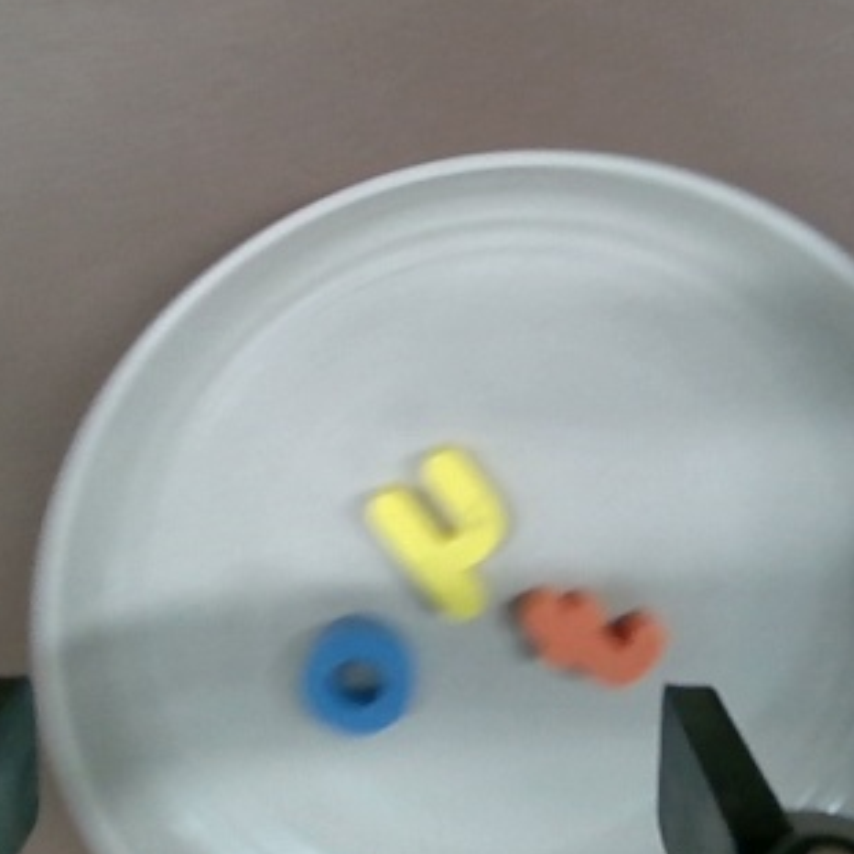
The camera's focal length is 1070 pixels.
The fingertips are 3 inches off the work surface.
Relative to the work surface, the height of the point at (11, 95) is 0 inches.
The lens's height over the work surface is 9 inches.
